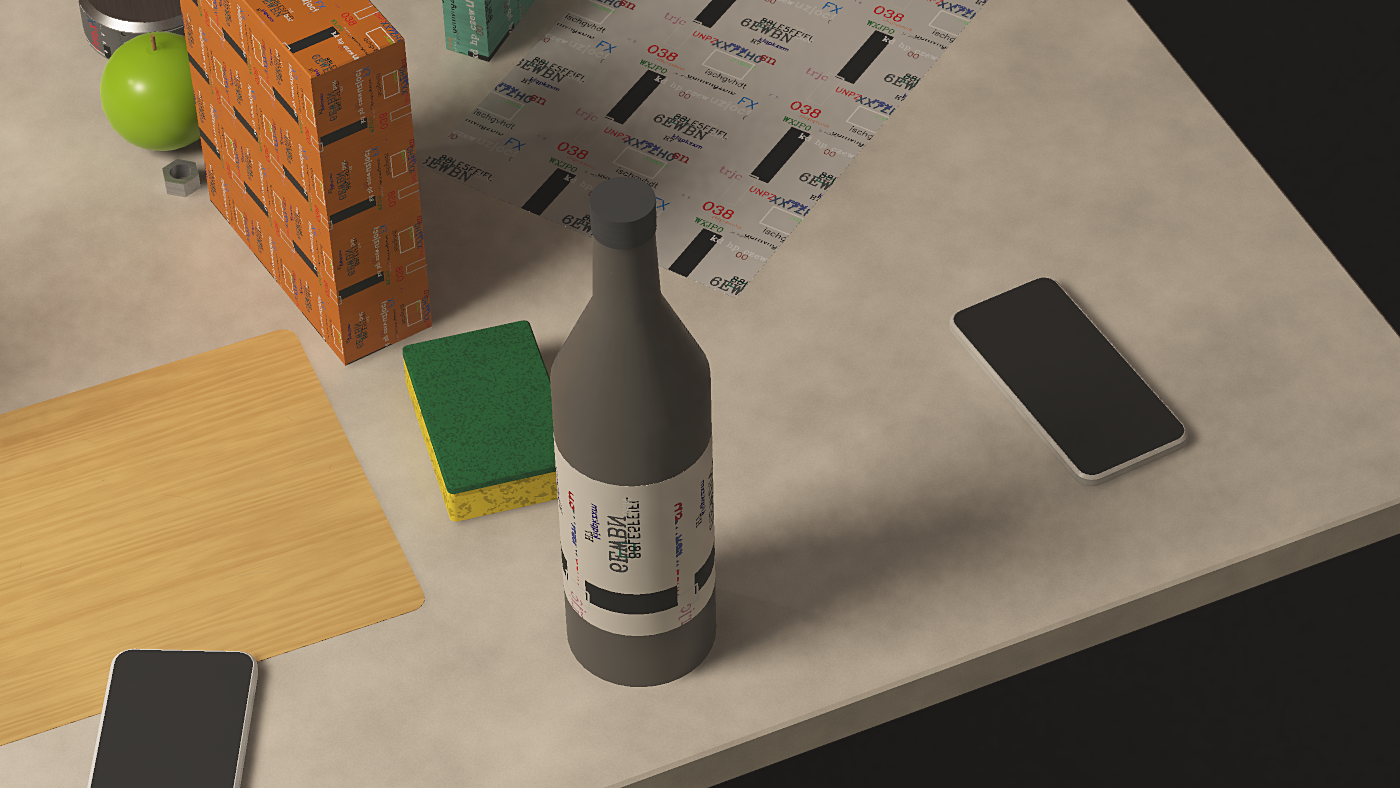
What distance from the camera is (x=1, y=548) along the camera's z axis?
2005 mm

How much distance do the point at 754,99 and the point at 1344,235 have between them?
134.5 centimetres

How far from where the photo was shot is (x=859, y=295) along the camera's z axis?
6.965 ft

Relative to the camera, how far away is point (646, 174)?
2.192 meters

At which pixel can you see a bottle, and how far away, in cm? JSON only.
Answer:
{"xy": [634, 461], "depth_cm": 181.3}

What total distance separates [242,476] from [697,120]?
0.364 metres

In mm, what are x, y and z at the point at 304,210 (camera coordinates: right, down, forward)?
(-209, -97, 2039)

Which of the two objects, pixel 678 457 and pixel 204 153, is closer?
pixel 678 457

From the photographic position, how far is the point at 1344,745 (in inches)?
120.66

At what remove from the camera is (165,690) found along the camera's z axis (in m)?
1.927

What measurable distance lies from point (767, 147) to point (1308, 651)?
108.9cm

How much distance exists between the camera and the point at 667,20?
228.3 centimetres

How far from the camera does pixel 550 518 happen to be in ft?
6.607

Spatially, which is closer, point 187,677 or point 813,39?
point 187,677

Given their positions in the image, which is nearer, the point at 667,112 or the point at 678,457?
the point at 678,457

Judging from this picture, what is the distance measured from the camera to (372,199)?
202.1 cm

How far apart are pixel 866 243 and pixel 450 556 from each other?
1.043ft

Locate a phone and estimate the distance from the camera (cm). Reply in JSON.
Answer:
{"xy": [1068, 381], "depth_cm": 206.4}

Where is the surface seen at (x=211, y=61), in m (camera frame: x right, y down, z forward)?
(-0.262, -0.178, 2.072)
